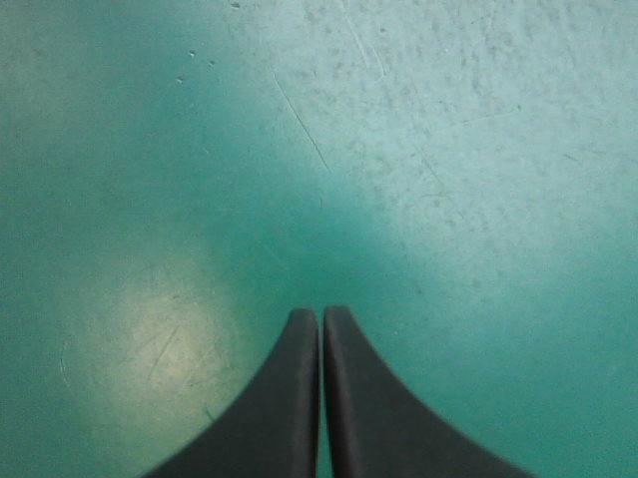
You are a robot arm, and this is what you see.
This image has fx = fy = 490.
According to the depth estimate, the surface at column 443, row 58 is 22.3 centimeters from the camera.
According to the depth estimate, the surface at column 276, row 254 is 23.5 centimeters from the camera.
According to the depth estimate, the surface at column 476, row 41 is 22.1 centimeters from the camera.
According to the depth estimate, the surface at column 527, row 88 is 22.2 centimeters from the camera.
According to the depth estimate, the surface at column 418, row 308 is 23.4 centimeters from the camera.
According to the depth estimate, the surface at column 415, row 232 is 23.1 centimeters from the camera.
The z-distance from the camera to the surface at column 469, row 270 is 23.1 centimeters.
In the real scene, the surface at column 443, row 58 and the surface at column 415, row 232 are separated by 8.0 centimeters, point to point.
